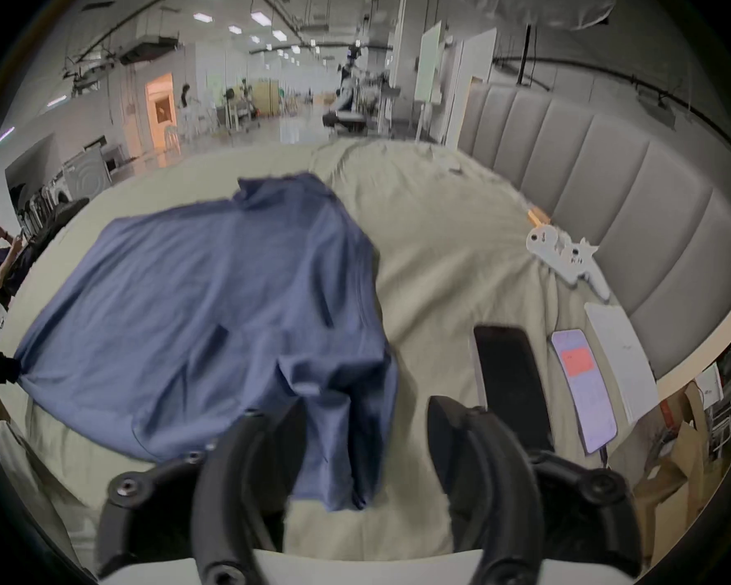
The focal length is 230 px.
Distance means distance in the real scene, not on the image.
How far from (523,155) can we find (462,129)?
42.3cm

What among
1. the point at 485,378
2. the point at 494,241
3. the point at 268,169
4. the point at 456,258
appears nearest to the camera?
the point at 485,378

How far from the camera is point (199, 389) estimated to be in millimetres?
169

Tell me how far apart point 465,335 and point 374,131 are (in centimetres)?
421.1

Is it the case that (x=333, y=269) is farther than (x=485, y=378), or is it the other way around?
(x=333, y=269)

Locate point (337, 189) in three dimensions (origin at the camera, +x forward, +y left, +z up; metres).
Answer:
(0.453, 0.059, 0.213)

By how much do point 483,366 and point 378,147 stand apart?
82.0 cm

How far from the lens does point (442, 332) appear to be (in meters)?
0.23

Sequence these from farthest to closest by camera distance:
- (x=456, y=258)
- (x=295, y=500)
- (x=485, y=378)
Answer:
(x=456, y=258) → (x=485, y=378) → (x=295, y=500)

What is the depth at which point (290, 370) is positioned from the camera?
169 millimetres

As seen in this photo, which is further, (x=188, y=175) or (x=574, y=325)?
(x=188, y=175)

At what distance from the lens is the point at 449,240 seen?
13.76 inches

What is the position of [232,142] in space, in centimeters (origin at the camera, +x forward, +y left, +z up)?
(322.4, 240.7, 272.0)

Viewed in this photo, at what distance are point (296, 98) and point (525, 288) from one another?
23.867 feet

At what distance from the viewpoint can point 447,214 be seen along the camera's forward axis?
41.1 cm

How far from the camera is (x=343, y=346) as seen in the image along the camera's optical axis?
21.0cm

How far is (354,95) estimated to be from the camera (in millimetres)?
2889

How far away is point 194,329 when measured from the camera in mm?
209

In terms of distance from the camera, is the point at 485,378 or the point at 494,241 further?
the point at 494,241

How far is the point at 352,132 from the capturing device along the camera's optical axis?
3234 mm

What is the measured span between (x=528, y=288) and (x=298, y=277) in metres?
0.32

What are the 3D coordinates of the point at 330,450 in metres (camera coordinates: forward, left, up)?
(0.137, 0.025, -0.109)

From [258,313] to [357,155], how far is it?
0.62 meters
